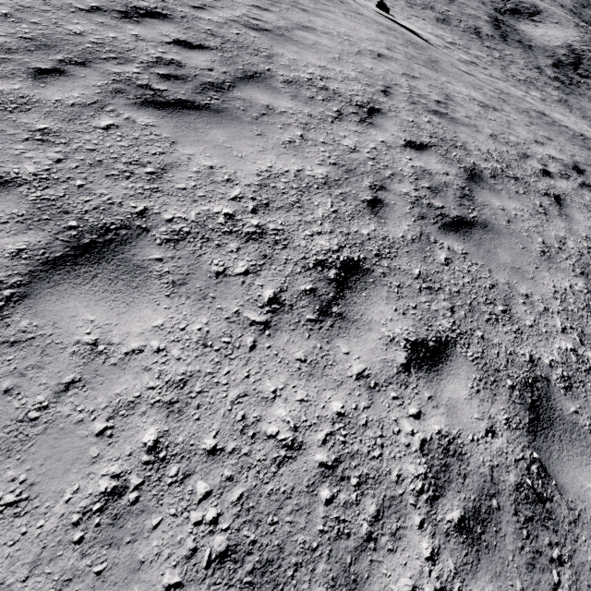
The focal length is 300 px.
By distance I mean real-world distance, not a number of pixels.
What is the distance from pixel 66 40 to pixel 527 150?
30.8ft

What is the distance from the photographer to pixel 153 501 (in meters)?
1.59

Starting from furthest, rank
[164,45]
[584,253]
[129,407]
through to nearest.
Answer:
[584,253] → [164,45] → [129,407]

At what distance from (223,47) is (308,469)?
6.42 meters

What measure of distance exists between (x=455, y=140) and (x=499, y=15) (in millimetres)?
87443

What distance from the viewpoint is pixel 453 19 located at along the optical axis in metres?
47.4

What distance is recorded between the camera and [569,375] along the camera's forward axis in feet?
10.2

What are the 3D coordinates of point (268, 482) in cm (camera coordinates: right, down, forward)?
(-16, 113, 179)

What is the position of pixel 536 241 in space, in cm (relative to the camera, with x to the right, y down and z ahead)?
(376, -84, 461)

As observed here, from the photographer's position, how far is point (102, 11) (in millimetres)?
4602

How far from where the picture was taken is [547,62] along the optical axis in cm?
5291

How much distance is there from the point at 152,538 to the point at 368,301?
2.28 m

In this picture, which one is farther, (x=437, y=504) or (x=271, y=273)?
(x=271, y=273)

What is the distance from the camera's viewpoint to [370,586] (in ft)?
5.44

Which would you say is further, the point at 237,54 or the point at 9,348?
the point at 237,54

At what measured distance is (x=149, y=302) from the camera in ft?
7.27

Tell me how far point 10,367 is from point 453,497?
9.78 ft

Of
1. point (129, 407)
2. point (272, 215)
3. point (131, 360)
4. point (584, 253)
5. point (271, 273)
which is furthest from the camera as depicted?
point (584, 253)

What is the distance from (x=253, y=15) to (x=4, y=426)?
8.79m

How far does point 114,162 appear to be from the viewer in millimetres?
2924

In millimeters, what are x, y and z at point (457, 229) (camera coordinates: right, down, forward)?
(2232, -909, 4070)

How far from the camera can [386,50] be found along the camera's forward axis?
8.62 meters

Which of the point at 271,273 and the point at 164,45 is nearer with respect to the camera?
the point at 271,273
